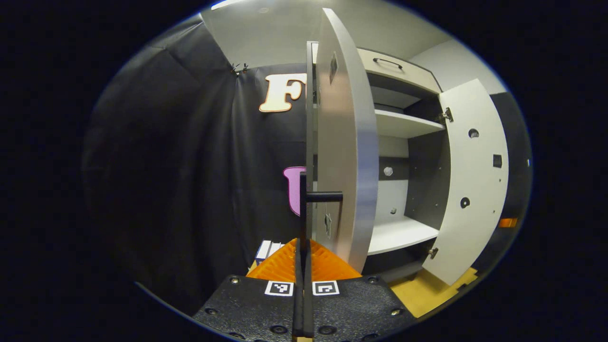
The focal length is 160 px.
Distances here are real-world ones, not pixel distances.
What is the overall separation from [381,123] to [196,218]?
746mm

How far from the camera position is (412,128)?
44.3 centimetres

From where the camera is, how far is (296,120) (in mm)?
728

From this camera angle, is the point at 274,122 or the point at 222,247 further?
the point at 274,122

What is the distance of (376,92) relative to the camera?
456mm

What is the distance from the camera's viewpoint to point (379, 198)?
626 millimetres

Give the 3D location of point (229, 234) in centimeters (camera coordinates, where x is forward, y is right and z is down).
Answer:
(64.9, -37.9, 35.7)

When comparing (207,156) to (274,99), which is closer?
(207,156)

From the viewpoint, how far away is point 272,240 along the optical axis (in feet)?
2.485

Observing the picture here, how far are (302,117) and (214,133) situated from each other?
44.1 cm

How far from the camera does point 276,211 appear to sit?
2.469 ft

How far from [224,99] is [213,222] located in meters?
0.685

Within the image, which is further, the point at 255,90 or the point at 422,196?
the point at 255,90

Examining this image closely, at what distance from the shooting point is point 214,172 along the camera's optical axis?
23.34 inches

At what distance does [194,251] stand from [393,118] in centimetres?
83.5

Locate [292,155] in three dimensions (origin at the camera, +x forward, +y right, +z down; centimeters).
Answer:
(73.8, -5.8, -9.6)

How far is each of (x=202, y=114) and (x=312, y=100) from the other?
0.459 metres

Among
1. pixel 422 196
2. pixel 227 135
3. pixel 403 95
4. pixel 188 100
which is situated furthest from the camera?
pixel 227 135

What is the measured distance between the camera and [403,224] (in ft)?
1.695

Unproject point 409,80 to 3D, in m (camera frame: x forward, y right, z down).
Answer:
(0.315, 0.342, -0.339)

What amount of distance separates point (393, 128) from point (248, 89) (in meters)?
0.789

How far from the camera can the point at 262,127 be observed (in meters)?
0.731

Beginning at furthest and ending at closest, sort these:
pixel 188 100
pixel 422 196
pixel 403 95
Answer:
pixel 422 196 > pixel 403 95 > pixel 188 100
